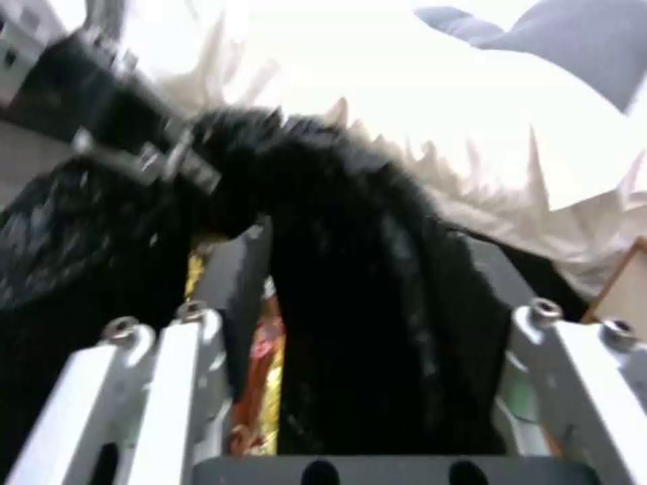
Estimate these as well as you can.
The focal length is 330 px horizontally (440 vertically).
**How far from the camera would you say the surface at <181, 66> is?**
0.474 metres

**How far from the camera would you say the surface at <192, 47> is?**
0.479 metres

**How far from the camera would you say the surface at <550, 70> is?**
0.705 metres

**How far from the camera would you say the surface at <452, 149> is?**
0.631 metres

**How far from the camera would you say the surface at <352, 60> is?**
0.592 metres

**How far from the camera would you say the surface at <507, 188> is?**
0.660 metres

